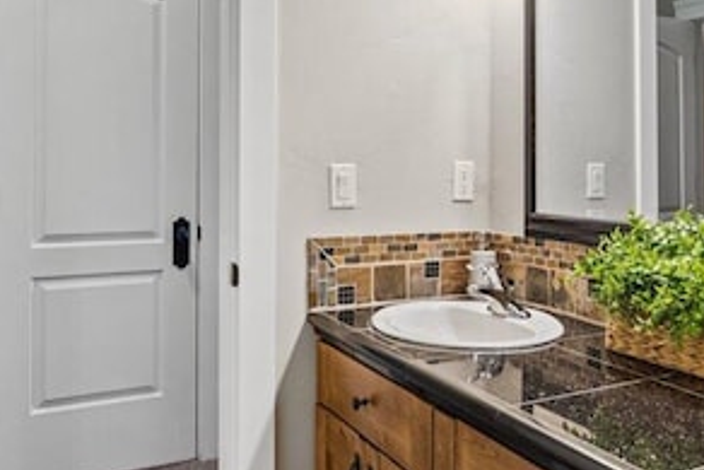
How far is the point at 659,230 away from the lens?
1.48 meters

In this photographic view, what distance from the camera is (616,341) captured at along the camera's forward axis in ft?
5.02

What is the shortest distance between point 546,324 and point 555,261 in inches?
11.7

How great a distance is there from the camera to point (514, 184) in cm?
215

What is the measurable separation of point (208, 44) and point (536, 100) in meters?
1.58

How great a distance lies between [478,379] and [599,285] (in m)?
0.31

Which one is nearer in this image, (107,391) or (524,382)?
(524,382)

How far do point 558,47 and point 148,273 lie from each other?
189 cm

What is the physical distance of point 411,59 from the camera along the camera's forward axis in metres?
2.12

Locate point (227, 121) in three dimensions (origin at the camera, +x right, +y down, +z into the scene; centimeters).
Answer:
(-30, -29, 197)

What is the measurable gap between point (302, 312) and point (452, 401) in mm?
765

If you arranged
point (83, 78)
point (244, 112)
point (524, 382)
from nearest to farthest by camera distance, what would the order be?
point (524, 382)
point (244, 112)
point (83, 78)

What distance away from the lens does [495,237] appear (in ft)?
7.34

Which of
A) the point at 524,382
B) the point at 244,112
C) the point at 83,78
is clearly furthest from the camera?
the point at 83,78

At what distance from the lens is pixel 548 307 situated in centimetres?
202

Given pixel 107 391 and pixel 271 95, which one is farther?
pixel 107 391

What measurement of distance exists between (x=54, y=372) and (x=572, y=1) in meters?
2.29

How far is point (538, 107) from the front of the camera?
2.04 metres

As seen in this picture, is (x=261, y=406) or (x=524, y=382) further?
(x=261, y=406)

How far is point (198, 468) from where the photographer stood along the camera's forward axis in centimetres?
321

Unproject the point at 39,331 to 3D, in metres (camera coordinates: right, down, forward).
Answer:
(-1.11, 0.34, 3.01)

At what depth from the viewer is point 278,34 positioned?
77.0 inches

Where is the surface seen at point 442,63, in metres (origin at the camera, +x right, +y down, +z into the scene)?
(0.27, -0.50, 2.17)
